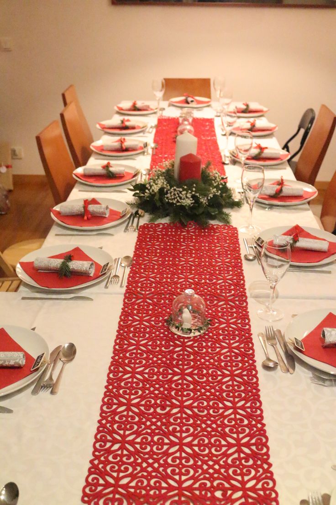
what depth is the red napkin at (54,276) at 210.1 centimetres
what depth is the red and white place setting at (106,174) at 277.2 centimetres
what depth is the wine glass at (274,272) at 194.0 centimetres
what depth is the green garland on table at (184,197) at 243.2 centimetres
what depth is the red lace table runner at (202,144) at 322.7 centimetres
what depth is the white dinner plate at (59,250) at 223.0 centimetres
